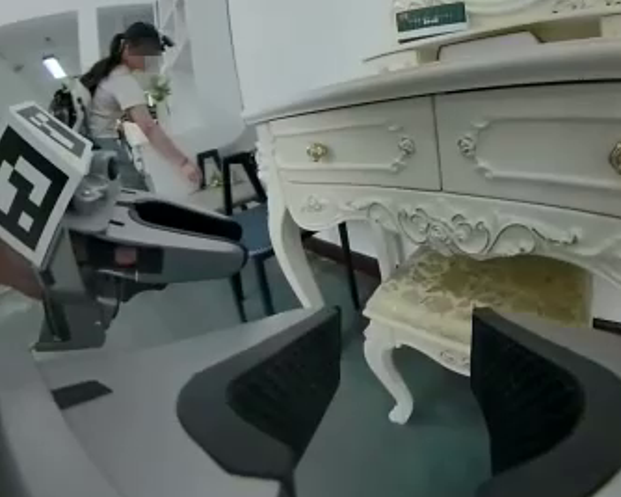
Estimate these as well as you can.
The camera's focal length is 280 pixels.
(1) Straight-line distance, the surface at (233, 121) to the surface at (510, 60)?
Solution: 160.0 centimeters.
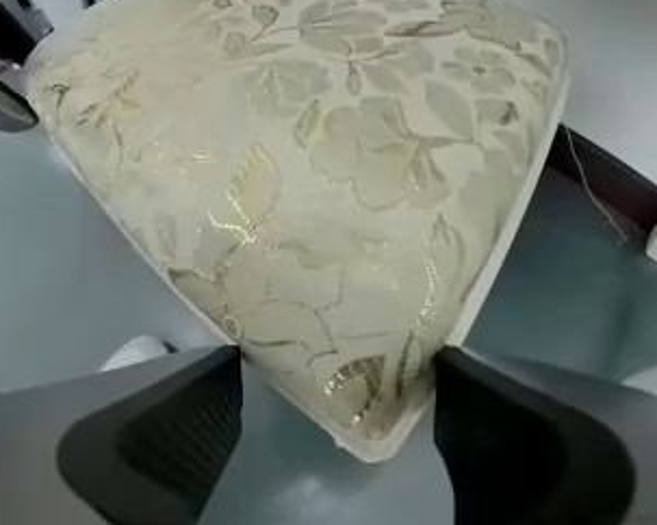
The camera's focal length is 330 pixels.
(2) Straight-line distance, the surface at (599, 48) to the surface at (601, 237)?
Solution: 32.6 centimeters.
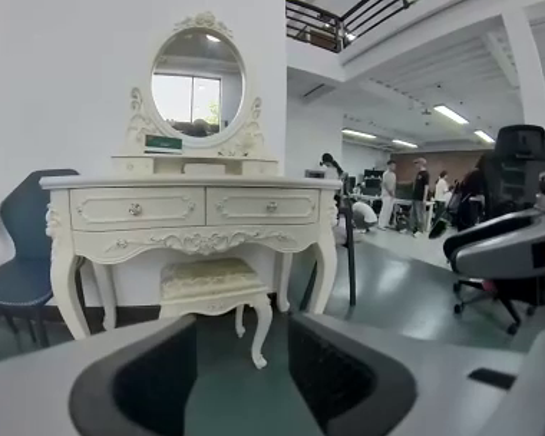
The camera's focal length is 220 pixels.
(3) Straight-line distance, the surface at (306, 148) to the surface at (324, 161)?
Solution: 73.6 centimeters.
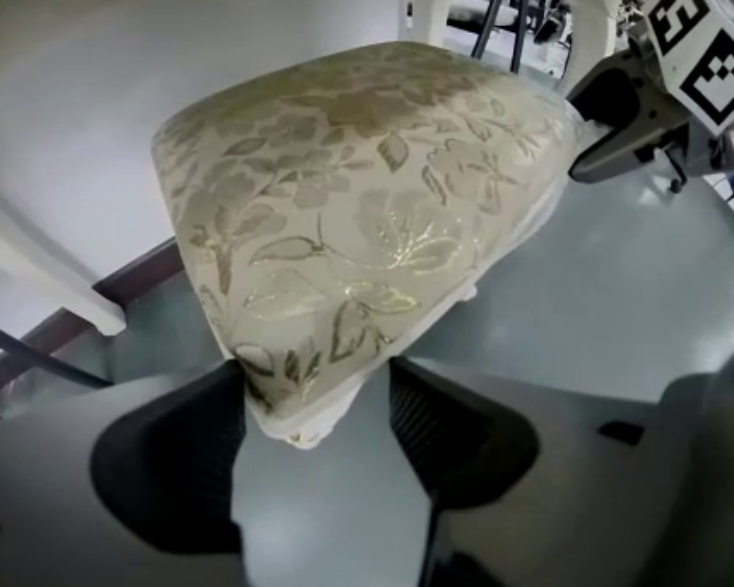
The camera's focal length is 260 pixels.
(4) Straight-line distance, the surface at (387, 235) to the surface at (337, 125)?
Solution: 6.4 centimeters.
